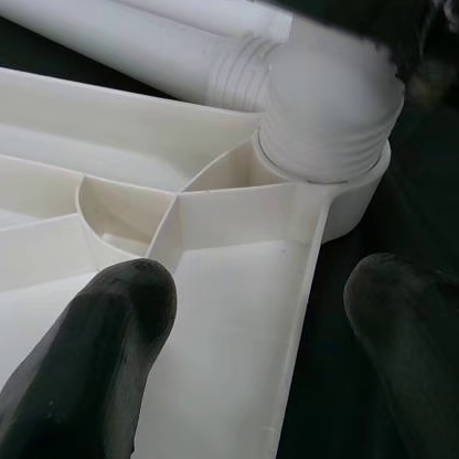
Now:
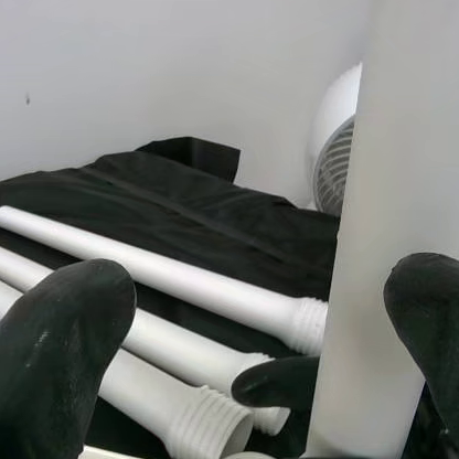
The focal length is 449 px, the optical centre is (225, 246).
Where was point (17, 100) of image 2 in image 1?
out of view
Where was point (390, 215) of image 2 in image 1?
out of view
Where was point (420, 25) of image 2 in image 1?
out of view
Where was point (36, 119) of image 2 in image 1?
out of view
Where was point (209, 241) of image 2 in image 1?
out of view
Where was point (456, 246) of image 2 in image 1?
out of view
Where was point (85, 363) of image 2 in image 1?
on the gripper
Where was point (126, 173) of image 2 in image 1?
out of view
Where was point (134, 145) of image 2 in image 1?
out of view
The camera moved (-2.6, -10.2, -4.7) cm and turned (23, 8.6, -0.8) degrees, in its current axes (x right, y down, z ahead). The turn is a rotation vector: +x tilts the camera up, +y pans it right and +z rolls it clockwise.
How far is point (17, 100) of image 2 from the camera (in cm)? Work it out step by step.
In image 1: out of view, so can't triangulate
Depth ≈ 59.9 cm
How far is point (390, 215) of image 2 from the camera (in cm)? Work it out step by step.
In image 1: out of view, so can't triangulate
Depth ≈ 11.1 cm
